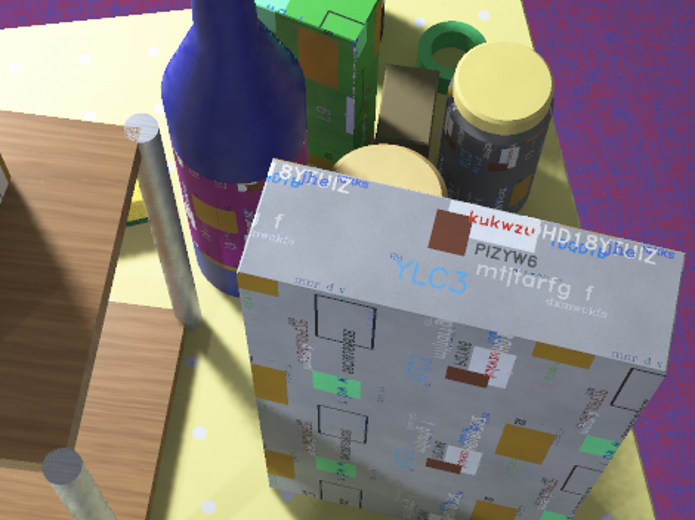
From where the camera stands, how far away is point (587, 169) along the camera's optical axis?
1.985 m

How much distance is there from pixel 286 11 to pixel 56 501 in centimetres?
31.6

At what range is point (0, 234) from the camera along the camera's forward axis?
0.601 m

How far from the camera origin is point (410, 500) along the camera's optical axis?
735mm

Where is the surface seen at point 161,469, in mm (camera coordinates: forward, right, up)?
(788, -113, -128)

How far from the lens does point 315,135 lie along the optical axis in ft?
2.783

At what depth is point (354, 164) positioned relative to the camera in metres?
0.758

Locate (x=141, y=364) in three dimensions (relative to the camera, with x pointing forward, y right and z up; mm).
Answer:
(803, -127, -65)

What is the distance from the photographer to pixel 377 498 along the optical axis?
74.9 cm

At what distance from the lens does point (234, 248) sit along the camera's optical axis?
2.544ft

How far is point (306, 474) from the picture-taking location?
740 millimetres

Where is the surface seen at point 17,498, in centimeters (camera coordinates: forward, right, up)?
(76.5, -19.4, -14.1)

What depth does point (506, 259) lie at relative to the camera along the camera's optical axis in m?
0.518
